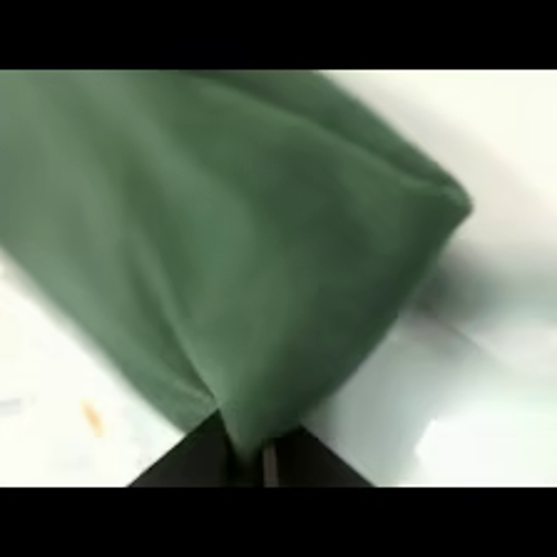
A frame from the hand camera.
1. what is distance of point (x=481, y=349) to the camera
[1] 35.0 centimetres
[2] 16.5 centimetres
[2]
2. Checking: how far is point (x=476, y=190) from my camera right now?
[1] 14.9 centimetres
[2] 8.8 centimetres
[1]
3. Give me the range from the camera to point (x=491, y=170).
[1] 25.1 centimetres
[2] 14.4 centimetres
[2]
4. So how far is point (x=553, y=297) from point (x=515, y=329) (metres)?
0.014 metres
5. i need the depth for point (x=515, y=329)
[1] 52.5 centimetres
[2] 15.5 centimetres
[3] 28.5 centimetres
[2]
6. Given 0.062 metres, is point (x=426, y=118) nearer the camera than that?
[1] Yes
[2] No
[2]
